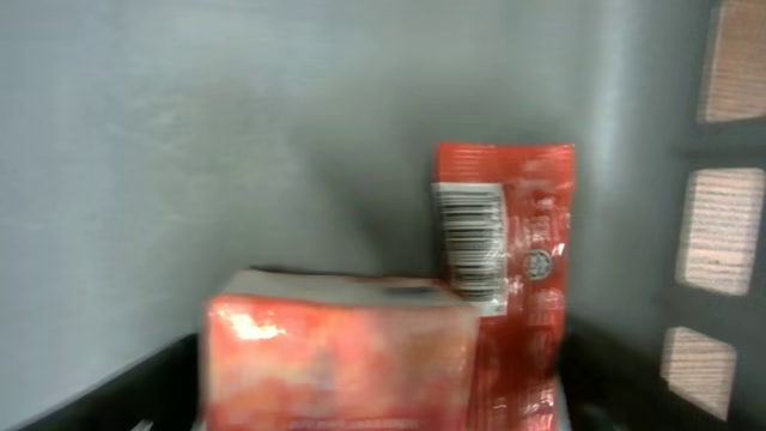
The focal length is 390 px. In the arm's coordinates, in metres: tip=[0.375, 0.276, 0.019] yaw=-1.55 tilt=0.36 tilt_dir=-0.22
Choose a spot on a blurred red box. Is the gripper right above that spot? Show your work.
Blurred red box: pixel (341, 352)
Spot straight below the gripper: (379, 354)
Offset right in the picture ≈ -0.009 m
Offset up in the picture ≈ 0.010 m
Picture right, in the arm's axes = (cos(yaw), sin(yaw)) = (cos(-1.55), sin(-1.55)) = (0.021, -1.000)
Picture up, in the arm's axes = (-sin(yaw), cos(yaw)) = (1.000, 0.021)
Move = offset right · picture right + offset up · picture up = -0.009 · (0.021, -1.000) + 0.010 · (1.000, 0.021) = (0.010, 0.009) m
Target = tip + move = (0.375, 0.276) + (0.010, 0.009) = (0.385, 0.285) m
Distance to move = √(0.010² + 0.009²) = 0.013 m
Lined up (within 0.02 m)? 0.013 < 0.02, so yes
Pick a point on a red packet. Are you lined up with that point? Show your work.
Red packet: pixel (509, 228)
Spot straight below the gripper: (379, 354)
Offset right in the picture ≈ 0.029 m
Offset up in the picture ≈ 0.032 m
Picture right, in the arm's axes = (cos(yaw), sin(yaw)) = (cos(-1.55), sin(-1.55)) = (0.021, -1.000)
Picture up, in the arm's axes = (-sin(yaw), cos(yaw)) = (1.000, 0.021)
Move = offset right · picture right + offset up · picture up = 0.029 · (0.021, -1.000) + 0.032 · (1.000, 0.021) = (0.033, -0.028) m
Target = tip + move = (0.375, 0.276) + (0.033, -0.028) = (0.408, 0.248) m
Distance to move = √(0.033² + (-0.028)²) = 0.043 m
Lined up (within 0.02 m)? 0.043 ≥ 0.02, so no
